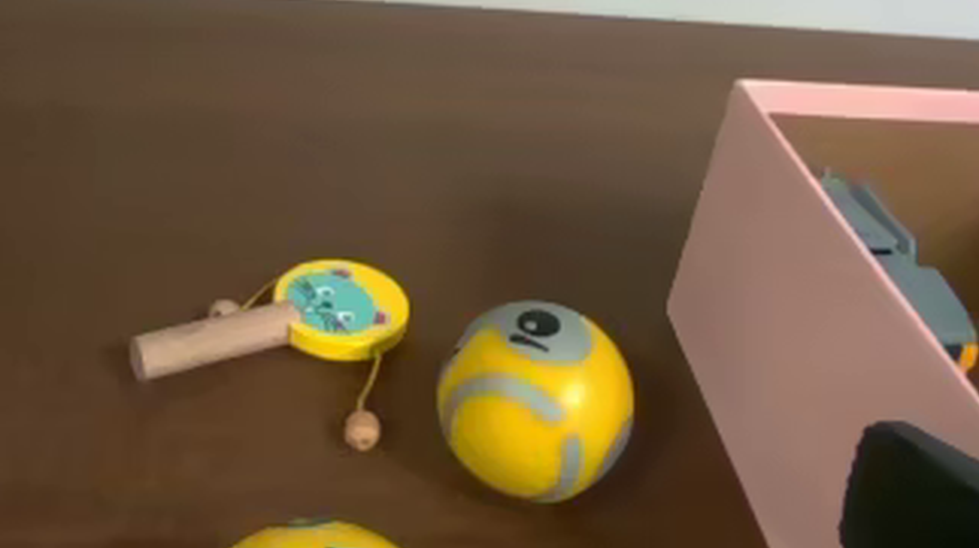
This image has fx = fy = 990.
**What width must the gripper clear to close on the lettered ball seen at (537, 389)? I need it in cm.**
I'd say 5.4 cm.

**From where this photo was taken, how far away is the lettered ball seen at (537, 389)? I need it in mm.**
273 mm or so.

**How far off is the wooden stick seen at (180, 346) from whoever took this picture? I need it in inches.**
12.8 in.

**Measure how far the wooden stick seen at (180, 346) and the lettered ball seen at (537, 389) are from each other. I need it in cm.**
Looks like 12.2 cm.

